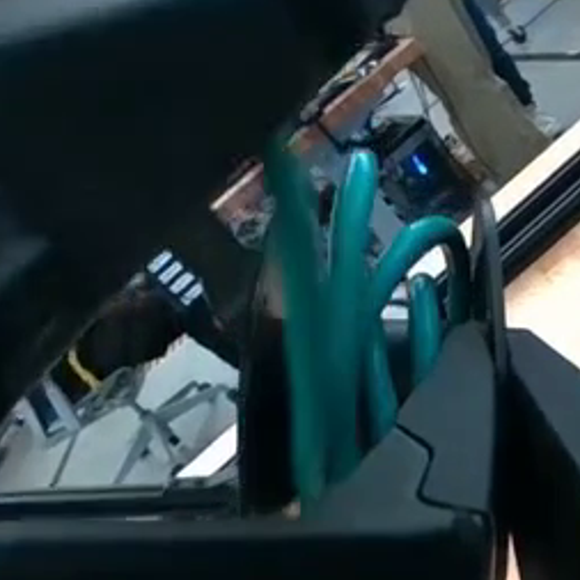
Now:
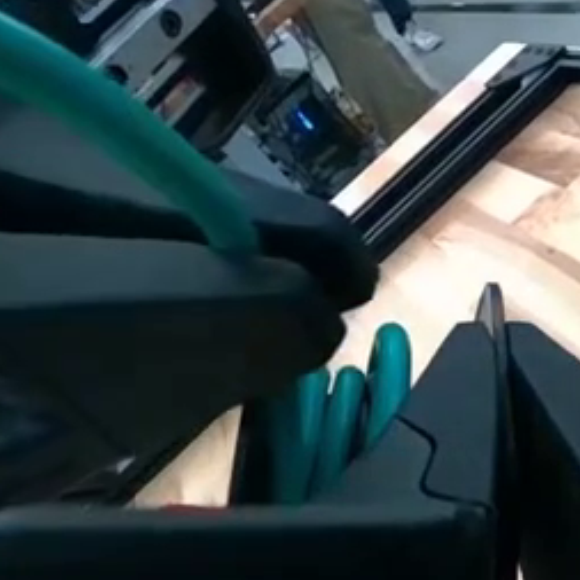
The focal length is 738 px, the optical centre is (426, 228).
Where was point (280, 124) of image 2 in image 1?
[396, 168]
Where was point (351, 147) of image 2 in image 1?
[464, 192]
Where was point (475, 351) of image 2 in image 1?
on the gripper
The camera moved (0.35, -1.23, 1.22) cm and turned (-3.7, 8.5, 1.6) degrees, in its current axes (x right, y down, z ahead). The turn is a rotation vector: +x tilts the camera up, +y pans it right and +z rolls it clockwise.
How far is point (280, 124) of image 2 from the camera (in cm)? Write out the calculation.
Match in image 1: (396, 168)
Lens distortion: small
With the camera's turn undone = (396, 168) rotated by (3.7, -8.5, -1.6) degrees = (282, 121)
Parallax in y = 121 - 124 = -3 px, too small to triangulate
Depth: about 297.2 cm
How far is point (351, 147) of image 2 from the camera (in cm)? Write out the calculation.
Match in image 1: (464, 192)
Lens distortion: small
With the camera's turn undone = (464, 192) rotated by (3.7, -8.5, -1.6) degrees = (352, 144)
Parallax in y = 144 - 147 = -3 px, too small to triangulate
Depth: about 306.2 cm
